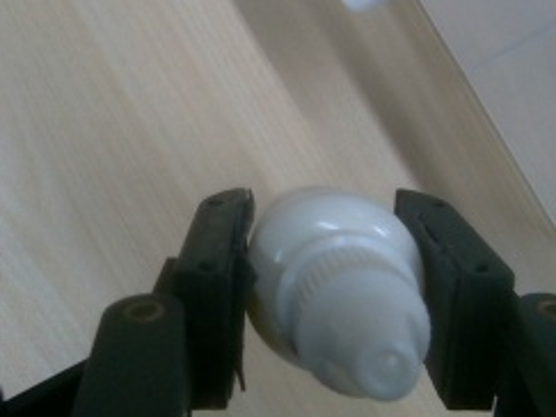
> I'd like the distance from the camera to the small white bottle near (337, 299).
around 7.0 cm
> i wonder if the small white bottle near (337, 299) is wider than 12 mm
yep
